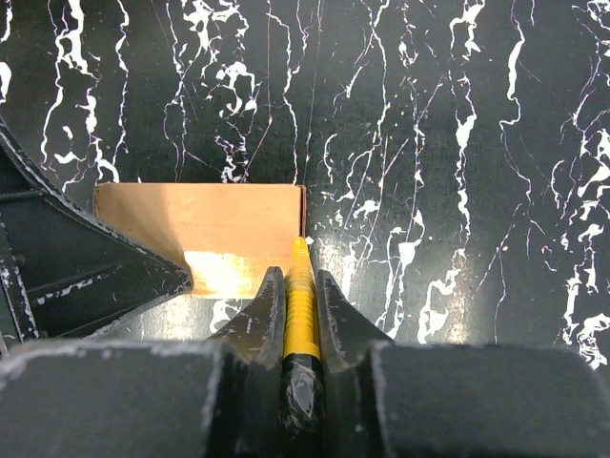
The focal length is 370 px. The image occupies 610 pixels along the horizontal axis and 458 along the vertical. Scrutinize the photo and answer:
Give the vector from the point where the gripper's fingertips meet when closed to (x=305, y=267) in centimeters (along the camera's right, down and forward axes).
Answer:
(0.0, -0.5, 0.3)

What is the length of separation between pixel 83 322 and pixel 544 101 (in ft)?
1.174

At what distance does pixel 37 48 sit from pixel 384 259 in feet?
1.059

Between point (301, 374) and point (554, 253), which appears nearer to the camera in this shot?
point (301, 374)

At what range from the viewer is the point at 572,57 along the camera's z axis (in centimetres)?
30.5

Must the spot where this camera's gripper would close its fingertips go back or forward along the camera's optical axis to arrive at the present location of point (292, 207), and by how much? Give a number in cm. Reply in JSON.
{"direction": "forward", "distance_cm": 4.9}

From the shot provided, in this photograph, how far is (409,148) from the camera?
0.303 m

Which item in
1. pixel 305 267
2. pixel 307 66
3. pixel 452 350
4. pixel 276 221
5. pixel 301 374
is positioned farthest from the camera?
pixel 307 66

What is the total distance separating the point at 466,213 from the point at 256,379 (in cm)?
29.1

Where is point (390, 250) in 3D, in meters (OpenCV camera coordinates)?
(0.066, 0.014, 0.305)

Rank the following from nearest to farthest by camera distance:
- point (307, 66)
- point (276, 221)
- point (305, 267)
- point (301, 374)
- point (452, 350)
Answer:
point (452, 350), point (301, 374), point (305, 267), point (276, 221), point (307, 66)

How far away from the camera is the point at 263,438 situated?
68 mm

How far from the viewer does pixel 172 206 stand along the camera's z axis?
0.197 meters

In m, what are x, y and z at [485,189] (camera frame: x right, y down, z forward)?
(0.146, -0.036, 0.306)

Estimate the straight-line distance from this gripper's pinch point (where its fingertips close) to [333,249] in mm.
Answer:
156

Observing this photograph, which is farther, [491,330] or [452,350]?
[491,330]

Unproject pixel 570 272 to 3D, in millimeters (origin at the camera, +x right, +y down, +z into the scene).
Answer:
(220, 33, 310)

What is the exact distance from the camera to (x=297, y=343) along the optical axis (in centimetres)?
9.9

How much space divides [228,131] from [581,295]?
0.324 metres

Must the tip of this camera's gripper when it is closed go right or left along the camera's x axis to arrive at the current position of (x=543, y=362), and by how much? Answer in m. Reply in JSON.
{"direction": "right", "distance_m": 0.023}

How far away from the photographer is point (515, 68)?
0.304 m

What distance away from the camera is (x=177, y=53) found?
0.968 ft

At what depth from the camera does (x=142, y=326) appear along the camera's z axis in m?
0.300

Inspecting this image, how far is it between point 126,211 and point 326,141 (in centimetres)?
16.4

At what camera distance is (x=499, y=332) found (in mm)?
310

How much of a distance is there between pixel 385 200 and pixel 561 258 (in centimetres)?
15.7

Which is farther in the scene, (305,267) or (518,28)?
(518,28)
